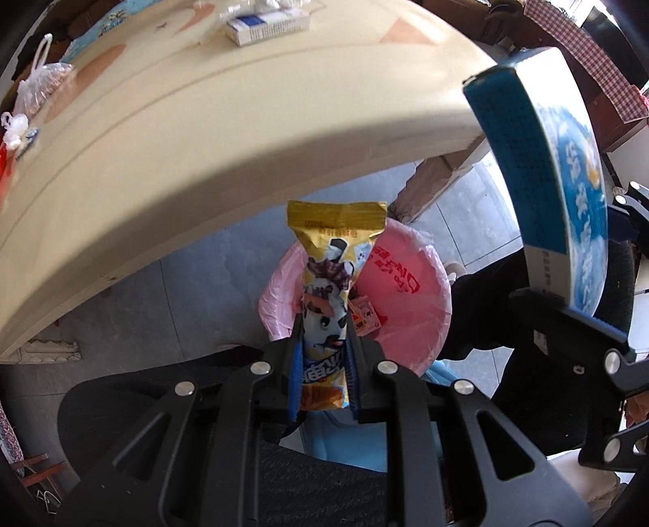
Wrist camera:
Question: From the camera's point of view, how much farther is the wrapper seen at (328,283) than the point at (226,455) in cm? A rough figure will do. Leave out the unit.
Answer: 5

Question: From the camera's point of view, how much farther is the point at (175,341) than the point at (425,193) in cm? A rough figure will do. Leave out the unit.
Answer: 7

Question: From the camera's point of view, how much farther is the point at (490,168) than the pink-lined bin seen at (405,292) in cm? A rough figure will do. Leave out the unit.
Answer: 28

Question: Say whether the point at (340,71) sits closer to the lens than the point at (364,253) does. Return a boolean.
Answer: false

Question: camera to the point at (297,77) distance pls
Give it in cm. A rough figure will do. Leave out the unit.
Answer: 16

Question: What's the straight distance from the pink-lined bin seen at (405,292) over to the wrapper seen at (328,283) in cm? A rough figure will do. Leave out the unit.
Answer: 38

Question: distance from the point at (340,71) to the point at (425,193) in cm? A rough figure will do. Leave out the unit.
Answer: 36

